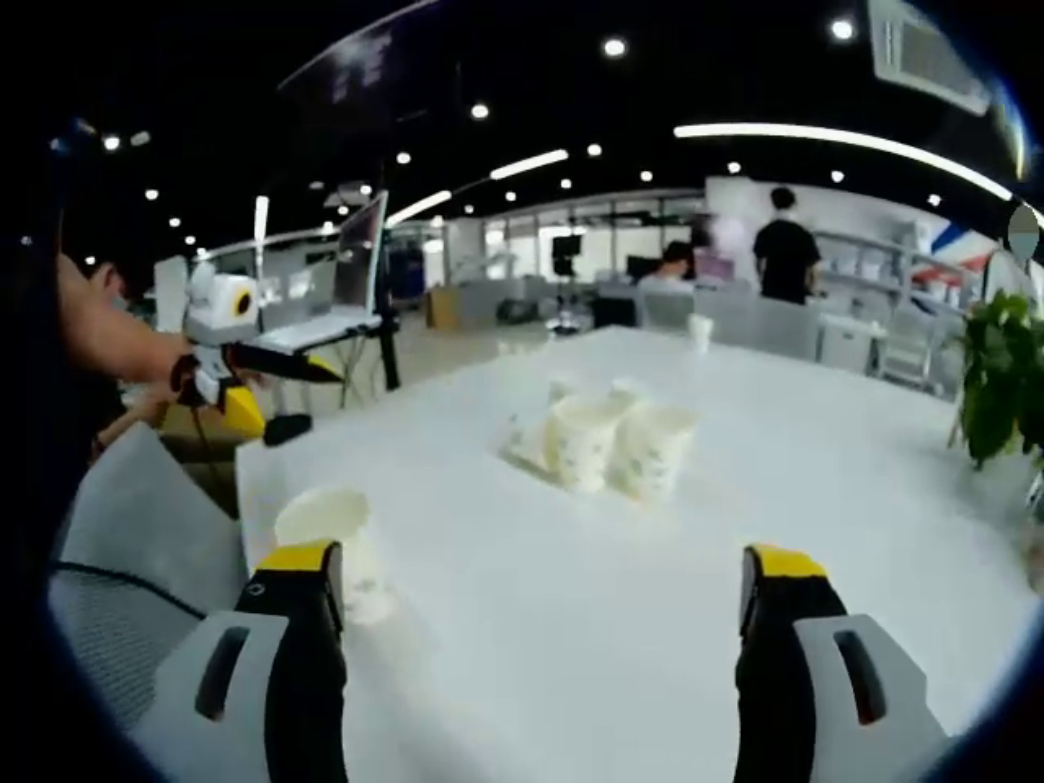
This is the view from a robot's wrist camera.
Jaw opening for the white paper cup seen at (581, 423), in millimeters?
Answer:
I'd say 65 millimeters.
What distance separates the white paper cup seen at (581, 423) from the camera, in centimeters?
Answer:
About 32.1 centimeters from the camera.
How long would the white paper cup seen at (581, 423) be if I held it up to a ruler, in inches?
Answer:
Roughly 3.7 inches.
